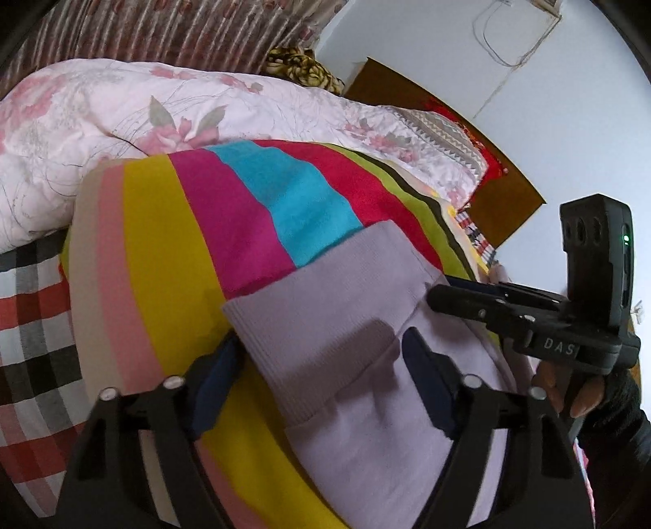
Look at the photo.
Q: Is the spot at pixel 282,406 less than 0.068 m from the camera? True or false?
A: False
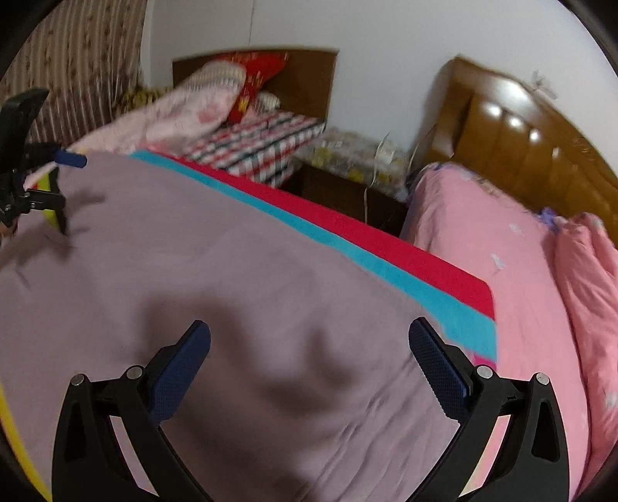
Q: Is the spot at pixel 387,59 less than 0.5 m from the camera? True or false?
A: False
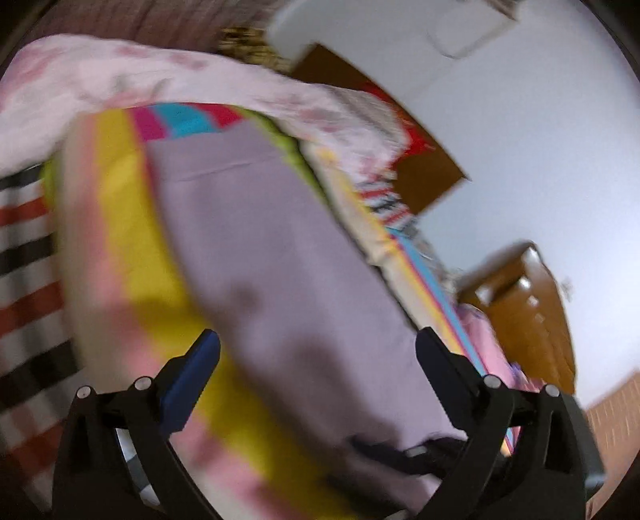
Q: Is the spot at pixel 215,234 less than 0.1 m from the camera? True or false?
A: False
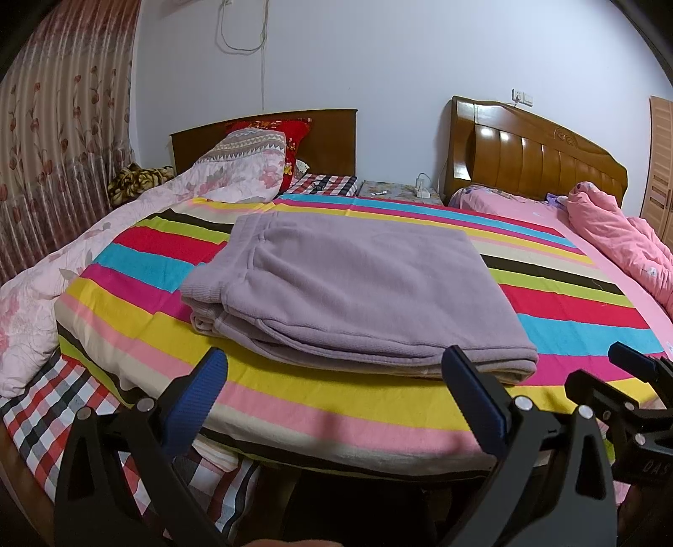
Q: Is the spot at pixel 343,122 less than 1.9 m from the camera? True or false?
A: True
